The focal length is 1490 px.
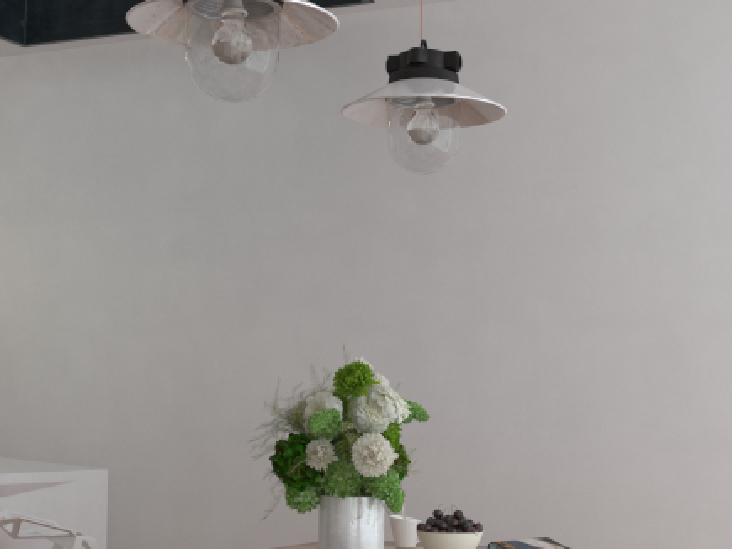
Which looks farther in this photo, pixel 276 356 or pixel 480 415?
pixel 276 356

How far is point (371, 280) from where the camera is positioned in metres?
5.27

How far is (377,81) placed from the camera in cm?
533

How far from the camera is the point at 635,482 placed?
15.7 feet

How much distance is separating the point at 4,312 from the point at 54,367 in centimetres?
34

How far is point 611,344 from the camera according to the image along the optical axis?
4.87 m

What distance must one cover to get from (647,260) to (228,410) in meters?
1.64

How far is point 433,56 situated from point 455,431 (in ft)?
6.62

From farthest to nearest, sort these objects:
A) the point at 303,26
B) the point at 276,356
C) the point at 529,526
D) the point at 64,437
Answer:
the point at 64,437 > the point at 276,356 > the point at 529,526 > the point at 303,26

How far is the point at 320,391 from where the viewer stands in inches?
117

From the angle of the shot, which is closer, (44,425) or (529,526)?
(529,526)

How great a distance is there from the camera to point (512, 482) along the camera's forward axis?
4.97 m

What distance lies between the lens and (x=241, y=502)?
5413 mm

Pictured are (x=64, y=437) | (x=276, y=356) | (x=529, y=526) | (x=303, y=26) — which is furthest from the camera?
(x=64, y=437)

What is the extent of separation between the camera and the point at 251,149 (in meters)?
5.53

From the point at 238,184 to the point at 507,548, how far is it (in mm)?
2419

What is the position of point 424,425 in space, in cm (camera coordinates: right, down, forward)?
(20, 52, 513)

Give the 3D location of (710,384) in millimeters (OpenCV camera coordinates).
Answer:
(1087, 349, 4712)

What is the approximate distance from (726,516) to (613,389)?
21.1 inches

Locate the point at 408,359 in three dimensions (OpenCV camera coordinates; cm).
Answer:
(15, 30, 518)

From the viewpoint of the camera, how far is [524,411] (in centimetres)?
497

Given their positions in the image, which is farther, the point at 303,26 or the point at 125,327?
the point at 125,327

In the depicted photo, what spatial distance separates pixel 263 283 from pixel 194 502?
2.80ft
